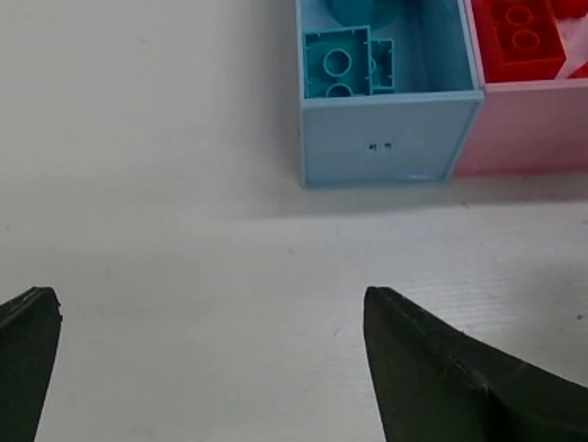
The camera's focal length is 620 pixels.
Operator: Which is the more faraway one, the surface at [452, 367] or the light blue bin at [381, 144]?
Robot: light blue bin at [381, 144]
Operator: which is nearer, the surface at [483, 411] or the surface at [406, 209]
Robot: surface at [483, 411]
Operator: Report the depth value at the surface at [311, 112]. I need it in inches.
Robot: 10.1
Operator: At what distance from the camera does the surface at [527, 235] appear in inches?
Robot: 12.2
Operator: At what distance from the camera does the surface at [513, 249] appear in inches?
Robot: 12.1
